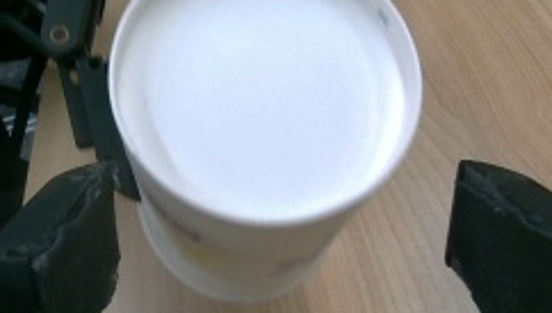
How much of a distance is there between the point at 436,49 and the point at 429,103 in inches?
1.82

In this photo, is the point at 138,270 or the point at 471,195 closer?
the point at 471,195

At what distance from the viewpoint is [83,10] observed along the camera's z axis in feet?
0.426

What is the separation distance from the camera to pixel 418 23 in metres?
0.327

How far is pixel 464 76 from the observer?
291 mm

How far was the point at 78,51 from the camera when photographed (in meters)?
0.129

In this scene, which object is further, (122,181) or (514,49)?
(514,49)

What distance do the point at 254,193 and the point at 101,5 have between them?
0.085 metres

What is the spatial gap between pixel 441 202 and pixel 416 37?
4.81 inches

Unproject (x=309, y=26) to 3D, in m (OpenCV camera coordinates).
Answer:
(0.007, -0.027, 0.104)

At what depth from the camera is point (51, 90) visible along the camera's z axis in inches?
13.90

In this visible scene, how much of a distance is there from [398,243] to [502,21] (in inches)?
6.60

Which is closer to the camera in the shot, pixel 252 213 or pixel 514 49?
pixel 252 213

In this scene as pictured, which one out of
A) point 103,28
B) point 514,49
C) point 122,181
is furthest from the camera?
point 103,28

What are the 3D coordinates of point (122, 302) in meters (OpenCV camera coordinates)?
(-0.076, 0.072, 0.239)

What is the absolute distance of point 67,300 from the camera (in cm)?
7.1

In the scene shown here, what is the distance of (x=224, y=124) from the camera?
9.6cm

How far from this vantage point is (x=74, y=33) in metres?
0.128

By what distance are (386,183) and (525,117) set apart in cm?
8.2

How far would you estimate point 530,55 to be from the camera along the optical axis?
292 mm

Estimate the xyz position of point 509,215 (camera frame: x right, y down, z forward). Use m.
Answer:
(0.036, 0.009, 0.080)

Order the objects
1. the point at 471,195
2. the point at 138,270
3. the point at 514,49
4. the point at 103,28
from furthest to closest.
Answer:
the point at 103,28
the point at 514,49
the point at 138,270
the point at 471,195

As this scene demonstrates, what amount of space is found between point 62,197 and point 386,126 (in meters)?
0.061
